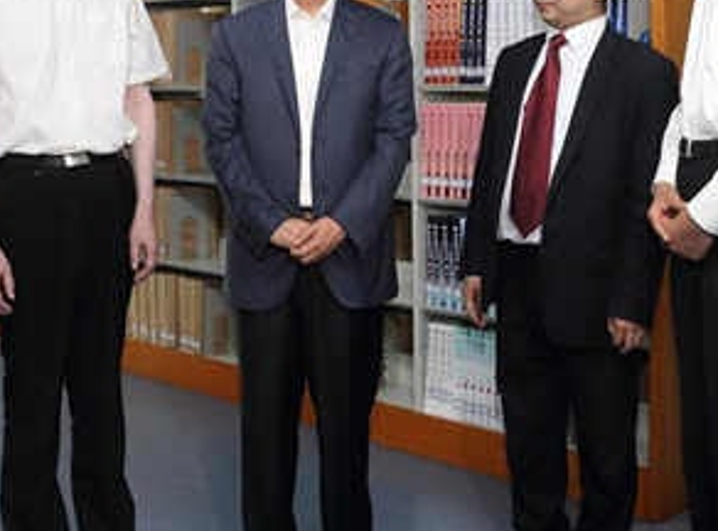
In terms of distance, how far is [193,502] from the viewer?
13.6 ft

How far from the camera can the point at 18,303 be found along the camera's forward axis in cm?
301

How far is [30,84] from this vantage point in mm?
2914

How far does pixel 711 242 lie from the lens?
8.53 ft

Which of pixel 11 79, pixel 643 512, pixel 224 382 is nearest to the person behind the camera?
pixel 11 79

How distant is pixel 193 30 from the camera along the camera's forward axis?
5522 millimetres

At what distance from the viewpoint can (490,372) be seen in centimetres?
438

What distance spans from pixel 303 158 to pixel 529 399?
868mm

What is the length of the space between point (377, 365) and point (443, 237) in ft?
4.10

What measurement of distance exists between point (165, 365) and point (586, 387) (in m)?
2.99

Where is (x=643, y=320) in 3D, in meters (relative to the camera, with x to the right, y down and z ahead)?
(0.69, 0.13, 2.99)

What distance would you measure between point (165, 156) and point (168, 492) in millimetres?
1902

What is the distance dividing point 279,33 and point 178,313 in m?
2.71

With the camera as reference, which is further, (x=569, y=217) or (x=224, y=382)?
(x=224, y=382)

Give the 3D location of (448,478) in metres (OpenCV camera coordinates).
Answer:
(0.32, 0.75, 4.37)

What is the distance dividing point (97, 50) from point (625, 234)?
4.56ft

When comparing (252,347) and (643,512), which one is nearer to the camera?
(252,347)

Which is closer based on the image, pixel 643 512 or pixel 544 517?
pixel 544 517

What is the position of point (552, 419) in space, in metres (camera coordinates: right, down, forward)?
(0.51, 0.40, 3.25)

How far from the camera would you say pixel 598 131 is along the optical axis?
3.03 meters

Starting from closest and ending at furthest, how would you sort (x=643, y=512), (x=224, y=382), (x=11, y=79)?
(x=11, y=79) < (x=643, y=512) < (x=224, y=382)

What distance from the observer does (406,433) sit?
4.68 meters

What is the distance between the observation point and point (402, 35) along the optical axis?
126 inches
